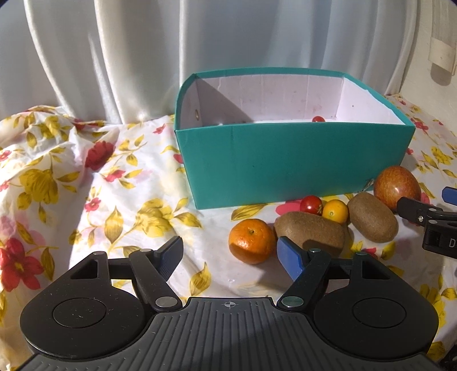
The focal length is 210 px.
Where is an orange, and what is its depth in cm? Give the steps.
Position in the image: (251, 241)
Edges: (237, 223), (267, 259)
Span in pixels = sqrt((267 - 237)**2 + (259 - 223)**2) = 47 px
Real span ~ 4.4 cm
Distance = focal length * real span / span in pixels = 210 * 4.4 / 47 = 19.7 cm
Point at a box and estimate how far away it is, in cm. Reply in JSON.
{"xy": [288, 165], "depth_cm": 21.3}
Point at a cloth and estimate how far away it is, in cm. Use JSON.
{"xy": [120, 183], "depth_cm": 30.0}
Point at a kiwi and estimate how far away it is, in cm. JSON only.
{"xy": [311, 233], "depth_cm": 18.6}
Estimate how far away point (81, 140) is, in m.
0.328
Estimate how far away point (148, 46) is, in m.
0.323
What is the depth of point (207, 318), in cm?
5.4
